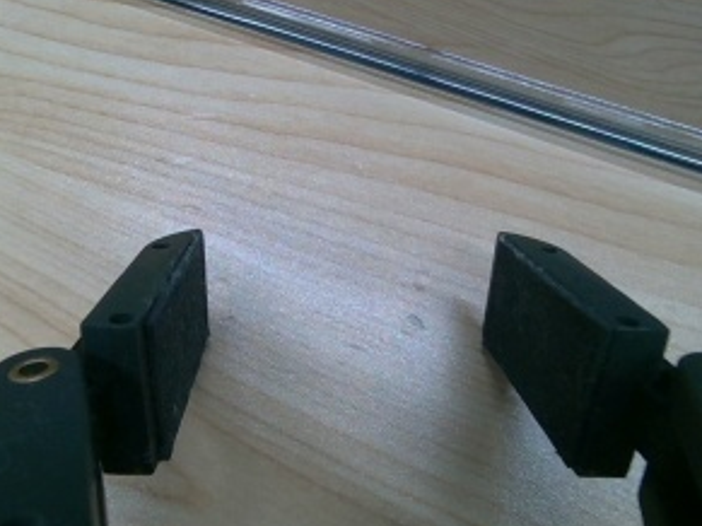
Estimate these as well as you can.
(1) Depth to point (589,285), please. Report lengths in cm. Return JSON.
Solution: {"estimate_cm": 7.4}
(2) Depth to point (546,519), please. Report lengths in cm. Return JSON.
Solution: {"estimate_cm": 9.4}
(3) Depth to point (242,78), please. Report lengths in cm. Return JSON.
Solution: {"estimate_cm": 13.9}
(4) Depth to point (365,406), please. Report lengths in cm. Return JSON.
Solution: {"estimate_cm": 10.0}
(5) Depth to point (449,261), please. Report lengths in cm. Return JSON.
Solution: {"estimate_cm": 11.7}
(6) Depth to point (218,488), please. Report lengths in cm. Return JSON.
Solution: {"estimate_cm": 9.1}
